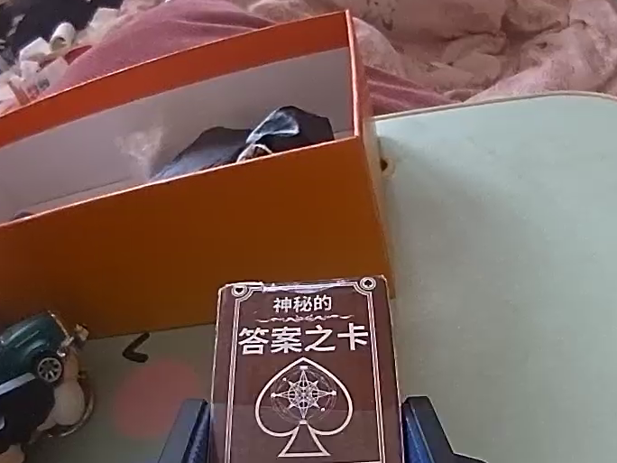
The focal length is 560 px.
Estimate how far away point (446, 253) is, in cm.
21.2
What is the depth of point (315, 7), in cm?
62.1
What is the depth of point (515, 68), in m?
0.583
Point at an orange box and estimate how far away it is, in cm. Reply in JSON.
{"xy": [56, 164], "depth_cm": 30.8}
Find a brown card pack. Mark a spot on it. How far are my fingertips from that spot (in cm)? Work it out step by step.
Where the fingertips would meet: pixel (299, 420), depth ≈ 12.9 cm
Brown card pack: pixel (306, 393), depth ≈ 11.1 cm
Forward = object depth - fingertip depth = 11.1 - 12.9 = -1.8 cm
Right of the fingertips ≈ 0.1 cm
Down from the fingertips ≈ -1.1 cm
Distance = sqrt(forward^2 + right^2 + down^2) = sqrt((-1.8)^2 + 0.1^2 + (-1.1)^2) = 2.1 cm
